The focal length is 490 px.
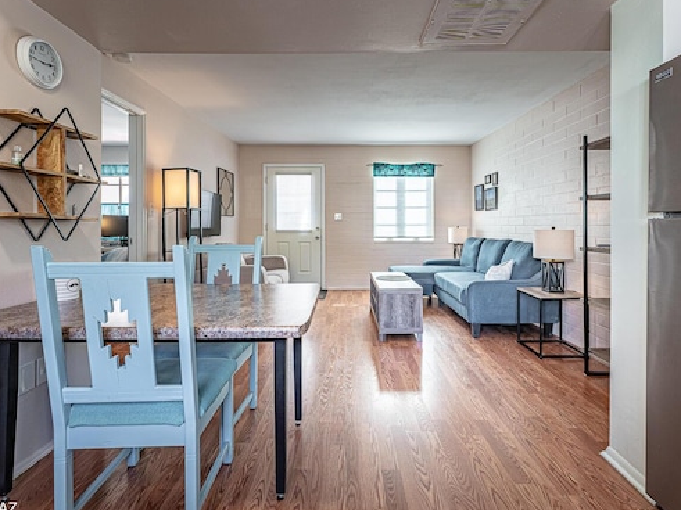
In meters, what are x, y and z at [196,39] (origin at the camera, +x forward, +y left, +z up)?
(2.54, 0.74, 1.11)

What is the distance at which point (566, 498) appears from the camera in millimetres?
1825

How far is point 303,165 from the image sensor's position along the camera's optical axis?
765cm

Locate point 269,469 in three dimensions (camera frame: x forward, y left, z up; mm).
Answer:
(2079, 302, -918)

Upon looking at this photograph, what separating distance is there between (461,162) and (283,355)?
661 cm

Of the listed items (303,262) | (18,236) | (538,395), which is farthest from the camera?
(303,262)

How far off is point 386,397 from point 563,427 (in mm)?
993

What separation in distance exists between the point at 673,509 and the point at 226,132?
618 cm

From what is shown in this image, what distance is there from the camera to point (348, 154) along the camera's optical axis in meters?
7.65

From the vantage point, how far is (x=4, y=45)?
6.49 feet

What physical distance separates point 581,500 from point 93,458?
2.06m

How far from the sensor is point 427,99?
16.1 feet

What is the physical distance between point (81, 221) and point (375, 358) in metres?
2.29

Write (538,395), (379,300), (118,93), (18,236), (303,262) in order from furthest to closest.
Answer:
(303,262) > (379,300) > (118,93) > (538,395) > (18,236)

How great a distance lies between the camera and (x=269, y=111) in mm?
5383

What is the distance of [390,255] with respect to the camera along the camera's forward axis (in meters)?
7.75

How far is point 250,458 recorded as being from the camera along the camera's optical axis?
218cm

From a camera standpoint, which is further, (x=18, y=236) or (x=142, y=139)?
(x=142, y=139)

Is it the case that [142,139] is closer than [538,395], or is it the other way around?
[538,395]

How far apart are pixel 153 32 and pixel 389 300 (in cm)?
278

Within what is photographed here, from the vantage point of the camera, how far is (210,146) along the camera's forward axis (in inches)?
243

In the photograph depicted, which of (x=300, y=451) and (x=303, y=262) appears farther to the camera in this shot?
(x=303, y=262)

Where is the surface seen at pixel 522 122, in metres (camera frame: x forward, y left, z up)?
(5.52, -2.07, 1.51)
